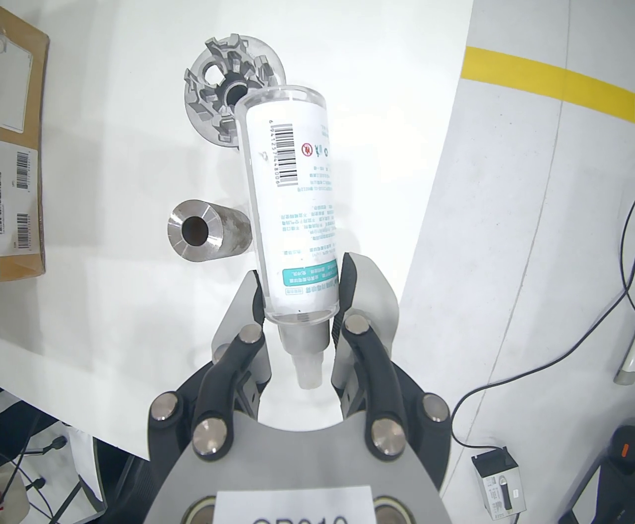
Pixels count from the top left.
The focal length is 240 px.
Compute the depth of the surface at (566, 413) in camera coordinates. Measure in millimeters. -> 690 millimeters or so.
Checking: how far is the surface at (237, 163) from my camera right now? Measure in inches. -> Roughly 7.3 inches.
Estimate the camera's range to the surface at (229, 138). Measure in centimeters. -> It's 13.2 centimeters away.
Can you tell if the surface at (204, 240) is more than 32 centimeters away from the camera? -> no
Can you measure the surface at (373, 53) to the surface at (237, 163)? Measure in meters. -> That's roughly 0.128 meters.
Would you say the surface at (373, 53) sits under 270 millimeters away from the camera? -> yes
